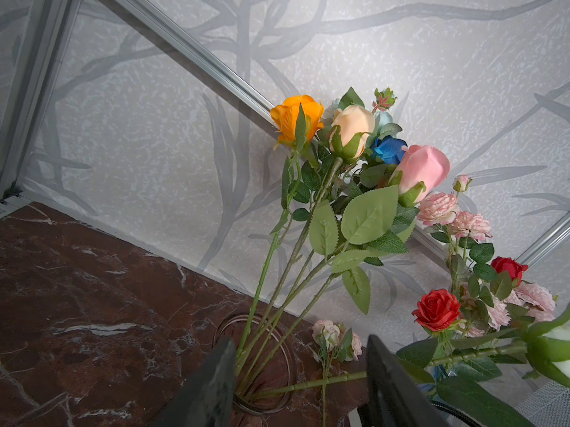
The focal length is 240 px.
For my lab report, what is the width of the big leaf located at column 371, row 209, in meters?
0.058 meters.

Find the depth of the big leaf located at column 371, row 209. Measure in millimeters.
247 millimeters.

